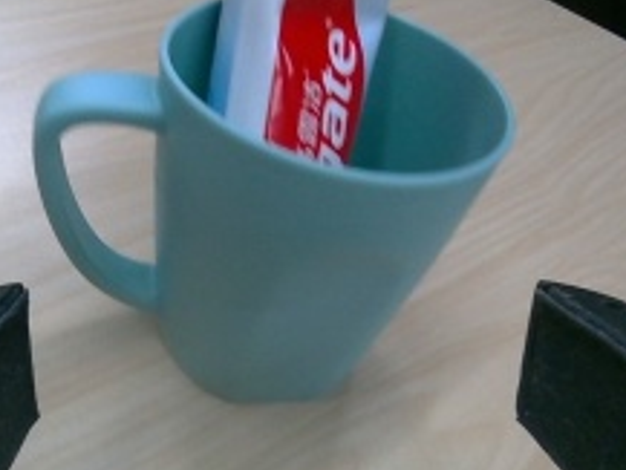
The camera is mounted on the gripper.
The spot at pixel <448, 44> sits 18.4 cm from the camera.
The estimated depth of the spot at pixel <148, 53> from the camera is 34.4 cm.
The range from the camera to the mug at <298, 203> is 13.3 cm.
Between the spot at pixel <483, 419> and the spot at pixel <422, 226>, the one closer to the camera is the spot at pixel <422, 226>.
